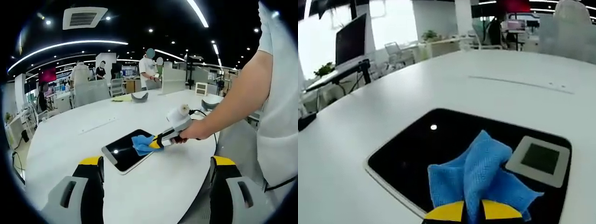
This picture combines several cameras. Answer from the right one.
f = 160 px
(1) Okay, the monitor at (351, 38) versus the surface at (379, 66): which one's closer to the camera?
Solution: the monitor at (351, 38)
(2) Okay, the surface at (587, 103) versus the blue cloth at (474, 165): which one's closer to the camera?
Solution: the blue cloth at (474, 165)
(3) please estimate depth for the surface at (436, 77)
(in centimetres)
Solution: roughly 51.8cm
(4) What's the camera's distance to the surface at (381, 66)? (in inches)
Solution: roughly 169.5in
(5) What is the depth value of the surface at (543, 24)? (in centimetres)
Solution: roughly 76.7cm
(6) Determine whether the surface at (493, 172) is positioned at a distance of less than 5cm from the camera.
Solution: no
